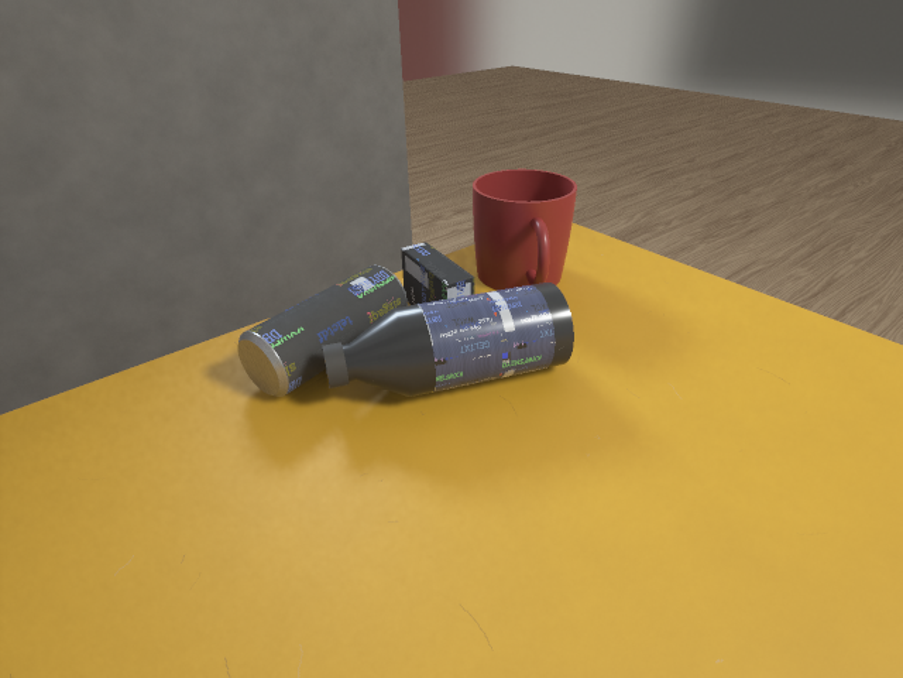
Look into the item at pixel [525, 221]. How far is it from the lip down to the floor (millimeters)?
89
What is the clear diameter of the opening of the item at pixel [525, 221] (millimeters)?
90
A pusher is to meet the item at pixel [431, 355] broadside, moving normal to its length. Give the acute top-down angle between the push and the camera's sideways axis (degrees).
73
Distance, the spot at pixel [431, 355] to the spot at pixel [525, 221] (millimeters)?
178
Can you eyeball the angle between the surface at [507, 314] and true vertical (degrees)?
59
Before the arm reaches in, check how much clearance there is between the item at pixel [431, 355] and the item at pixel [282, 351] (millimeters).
6
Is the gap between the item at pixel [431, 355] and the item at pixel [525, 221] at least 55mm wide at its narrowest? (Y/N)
N
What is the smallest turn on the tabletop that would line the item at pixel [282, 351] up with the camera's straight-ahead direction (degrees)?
38
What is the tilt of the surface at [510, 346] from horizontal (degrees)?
73
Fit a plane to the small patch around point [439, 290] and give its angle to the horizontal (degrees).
89
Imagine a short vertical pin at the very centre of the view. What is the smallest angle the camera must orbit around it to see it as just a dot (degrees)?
56
